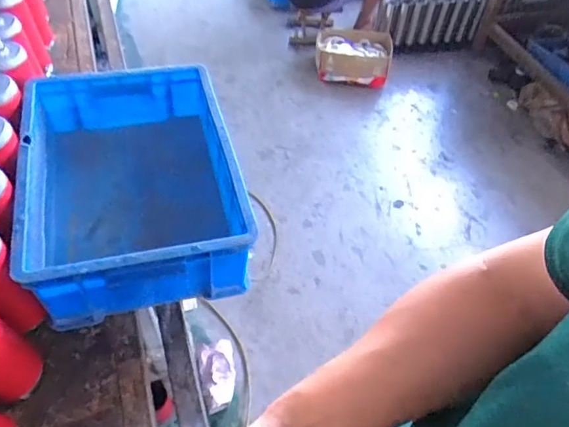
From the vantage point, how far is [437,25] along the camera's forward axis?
2.21 meters

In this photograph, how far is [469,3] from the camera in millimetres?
2184

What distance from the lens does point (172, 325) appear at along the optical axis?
659 mm

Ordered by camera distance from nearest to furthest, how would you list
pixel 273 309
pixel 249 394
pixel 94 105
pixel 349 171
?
pixel 94 105, pixel 249 394, pixel 273 309, pixel 349 171

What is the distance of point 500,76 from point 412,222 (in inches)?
36.35

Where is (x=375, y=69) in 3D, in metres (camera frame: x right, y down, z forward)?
(0.439, -0.694, 2.232)

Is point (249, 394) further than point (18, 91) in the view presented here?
Yes

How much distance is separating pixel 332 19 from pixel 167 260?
214.5cm

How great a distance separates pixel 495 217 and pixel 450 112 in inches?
24.54

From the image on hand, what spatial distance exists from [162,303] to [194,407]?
15.6 centimetres

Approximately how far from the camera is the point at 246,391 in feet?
4.39

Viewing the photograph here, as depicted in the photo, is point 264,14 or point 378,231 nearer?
point 378,231

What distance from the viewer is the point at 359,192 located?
184.0 cm

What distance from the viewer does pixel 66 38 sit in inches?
41.96

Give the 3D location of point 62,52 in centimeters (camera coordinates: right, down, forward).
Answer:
(-50.3, -36.4, 103.2)

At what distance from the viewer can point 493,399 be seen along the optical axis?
0.906ft

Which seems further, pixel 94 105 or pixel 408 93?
pixel 408 93

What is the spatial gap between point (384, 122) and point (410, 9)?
583mm

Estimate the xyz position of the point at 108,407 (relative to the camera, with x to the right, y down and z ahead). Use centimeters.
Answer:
(-22.6, 25.0, 58.8)

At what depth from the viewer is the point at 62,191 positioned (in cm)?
70.6

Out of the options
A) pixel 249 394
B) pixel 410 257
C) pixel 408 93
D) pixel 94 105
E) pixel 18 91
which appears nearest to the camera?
pixel 18 91

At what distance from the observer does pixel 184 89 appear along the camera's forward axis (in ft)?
2.68

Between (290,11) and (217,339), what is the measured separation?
1714mm
